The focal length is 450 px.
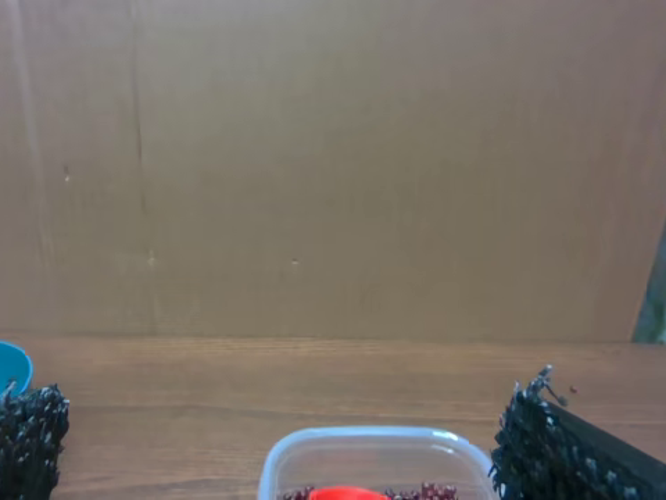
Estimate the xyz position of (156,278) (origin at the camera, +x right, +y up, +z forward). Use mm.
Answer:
(-238, -38, 585)

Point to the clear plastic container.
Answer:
(382, 459)

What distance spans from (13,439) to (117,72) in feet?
1.753

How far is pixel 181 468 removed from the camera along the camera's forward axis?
38.8 cm

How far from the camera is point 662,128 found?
0.575m

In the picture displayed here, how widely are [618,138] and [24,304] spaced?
0.798 metres

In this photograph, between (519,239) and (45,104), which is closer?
(45,104)

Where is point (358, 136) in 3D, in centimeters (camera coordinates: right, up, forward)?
(3.0, 13.7, 54.9)

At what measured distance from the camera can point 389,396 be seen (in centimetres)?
51.0

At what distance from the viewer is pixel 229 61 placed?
511 millimetres

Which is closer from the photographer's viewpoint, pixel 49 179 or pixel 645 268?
pixel 49 179

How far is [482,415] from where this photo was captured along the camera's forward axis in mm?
488

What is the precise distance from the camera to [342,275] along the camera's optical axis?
0.602 m

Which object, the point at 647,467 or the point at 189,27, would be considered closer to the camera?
the point at 647,467

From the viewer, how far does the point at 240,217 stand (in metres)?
0.569

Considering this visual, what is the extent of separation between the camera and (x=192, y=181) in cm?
55.0

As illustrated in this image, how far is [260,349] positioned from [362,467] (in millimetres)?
281

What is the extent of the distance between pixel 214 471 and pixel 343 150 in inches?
14.76
